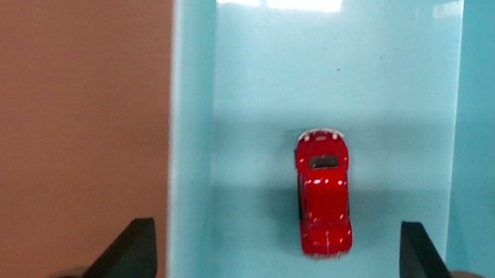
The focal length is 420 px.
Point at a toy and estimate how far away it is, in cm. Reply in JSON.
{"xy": [324, 192], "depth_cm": 32.8}
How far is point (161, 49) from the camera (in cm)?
36.5
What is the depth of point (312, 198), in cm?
32.9
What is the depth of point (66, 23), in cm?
35.9
